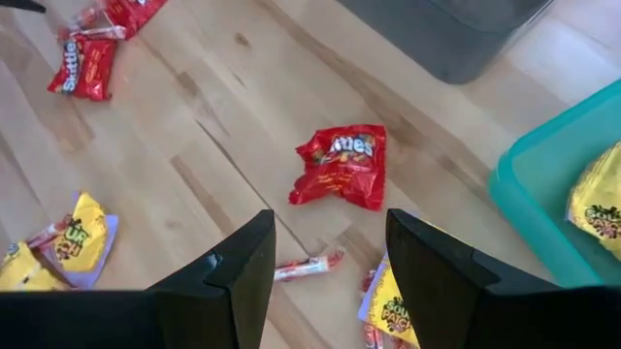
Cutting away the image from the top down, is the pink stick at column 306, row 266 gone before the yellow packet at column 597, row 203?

No.

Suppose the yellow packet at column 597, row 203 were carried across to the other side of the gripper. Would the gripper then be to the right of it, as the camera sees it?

Yes.

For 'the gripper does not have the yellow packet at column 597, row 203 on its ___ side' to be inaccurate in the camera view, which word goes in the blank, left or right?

Right.

